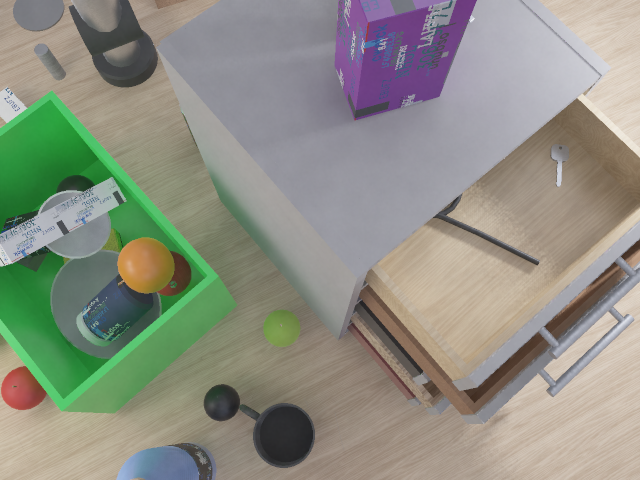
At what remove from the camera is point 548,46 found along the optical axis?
2.162 ft

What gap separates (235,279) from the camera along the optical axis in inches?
42.10

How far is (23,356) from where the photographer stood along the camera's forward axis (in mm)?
814

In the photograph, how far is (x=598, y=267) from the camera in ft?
2.001

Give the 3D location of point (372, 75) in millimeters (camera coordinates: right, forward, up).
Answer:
(47, 556, 146)

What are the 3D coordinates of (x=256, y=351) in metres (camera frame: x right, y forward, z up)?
(-0.105, 1.036, -0.184)

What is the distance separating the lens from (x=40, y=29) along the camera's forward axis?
1.197 m

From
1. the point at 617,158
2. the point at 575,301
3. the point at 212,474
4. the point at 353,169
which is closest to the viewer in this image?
the point at 353,169

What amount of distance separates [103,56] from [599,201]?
0.887 meters

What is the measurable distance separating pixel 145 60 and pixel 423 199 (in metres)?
0.739

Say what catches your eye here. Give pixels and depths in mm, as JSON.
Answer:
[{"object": "jar", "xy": [112, 312], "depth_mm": 951}, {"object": "mug", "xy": [282, 434], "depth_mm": 996}]

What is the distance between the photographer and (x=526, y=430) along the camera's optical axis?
1.005m

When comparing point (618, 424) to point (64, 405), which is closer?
point (64, 405)

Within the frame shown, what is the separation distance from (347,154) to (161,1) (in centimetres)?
76.2

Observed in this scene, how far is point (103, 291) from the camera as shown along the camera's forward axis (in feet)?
3.165

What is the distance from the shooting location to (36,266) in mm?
1059

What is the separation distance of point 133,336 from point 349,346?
0.356 metres

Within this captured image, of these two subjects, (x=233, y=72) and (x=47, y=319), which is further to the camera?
(x=47, y=319)
